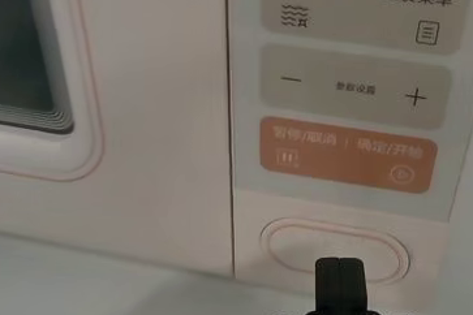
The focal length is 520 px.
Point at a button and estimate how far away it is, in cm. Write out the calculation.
Position in the image: (295, 244)
Edges: (260, 239), (409, 262)
Span in pixels = √((409 - 260)² + (262 - 239)²) = 151 px
True span ≈ 5.7 cm
Distance from the camera = focal length × true span / span in pixels = 520 × 5.7 / 151 = 19.6 cm
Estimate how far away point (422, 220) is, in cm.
18.2
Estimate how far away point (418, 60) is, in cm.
15.0
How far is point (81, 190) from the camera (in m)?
0.209
